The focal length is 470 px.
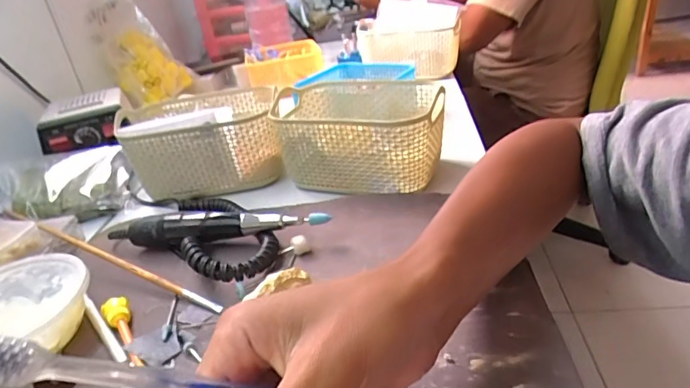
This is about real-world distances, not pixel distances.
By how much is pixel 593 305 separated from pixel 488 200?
1.252 meters

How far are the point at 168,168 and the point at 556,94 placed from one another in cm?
104.4

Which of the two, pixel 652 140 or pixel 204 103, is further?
pixel 204 103

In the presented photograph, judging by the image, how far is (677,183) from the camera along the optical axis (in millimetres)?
284

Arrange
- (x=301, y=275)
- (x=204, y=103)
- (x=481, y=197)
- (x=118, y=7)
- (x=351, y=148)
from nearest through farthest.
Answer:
(x=481, y=197) < (x=301, y=275) < (x=351, y=148) < (x=204, y=103) < (x=118, y=7)

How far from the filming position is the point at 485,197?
0.284m

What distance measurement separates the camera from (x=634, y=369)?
1.166 m

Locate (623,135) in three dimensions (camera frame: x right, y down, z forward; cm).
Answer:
(19.1, -4.0, 31.9)

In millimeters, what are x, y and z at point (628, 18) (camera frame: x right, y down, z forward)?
(648, -400, 1064)

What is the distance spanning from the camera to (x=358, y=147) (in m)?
0.426

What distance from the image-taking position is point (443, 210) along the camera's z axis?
0.269m

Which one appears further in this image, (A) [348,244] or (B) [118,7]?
(B) [118,7]

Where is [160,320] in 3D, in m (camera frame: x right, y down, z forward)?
(-0.135, 0.092, 0.341)

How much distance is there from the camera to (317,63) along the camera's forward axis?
0.818 m

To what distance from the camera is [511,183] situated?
30.3cm

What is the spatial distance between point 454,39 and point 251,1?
51.0 cm

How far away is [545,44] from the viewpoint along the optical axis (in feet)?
3.712

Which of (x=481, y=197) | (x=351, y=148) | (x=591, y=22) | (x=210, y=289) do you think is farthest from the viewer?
(x=591, y=22)

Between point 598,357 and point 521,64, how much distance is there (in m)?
0.785

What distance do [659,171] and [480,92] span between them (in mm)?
1069

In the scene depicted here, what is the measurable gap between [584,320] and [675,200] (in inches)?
45.75

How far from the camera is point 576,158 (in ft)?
1.114

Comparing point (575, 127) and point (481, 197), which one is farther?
point (575, 127)
